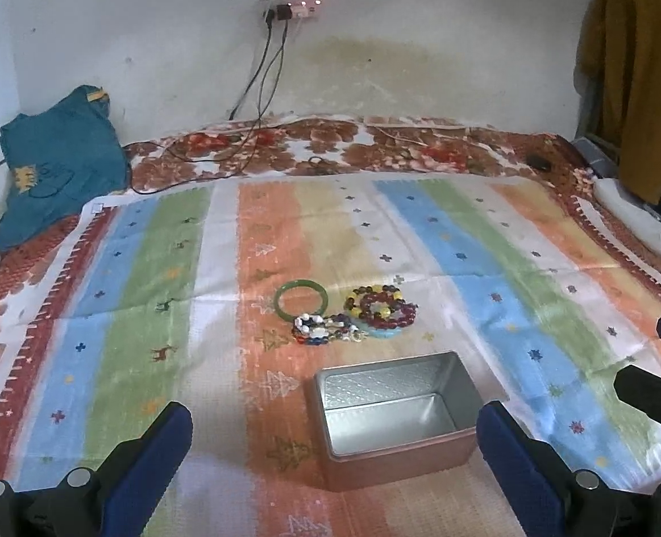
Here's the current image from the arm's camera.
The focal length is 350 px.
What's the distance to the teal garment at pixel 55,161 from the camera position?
717 mm.
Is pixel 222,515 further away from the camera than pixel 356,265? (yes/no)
No.
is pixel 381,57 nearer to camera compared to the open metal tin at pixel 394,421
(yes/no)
No.
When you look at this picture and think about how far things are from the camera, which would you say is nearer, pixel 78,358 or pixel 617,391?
Pixel 617,391.
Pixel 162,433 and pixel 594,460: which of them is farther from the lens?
Pixel 594,460.
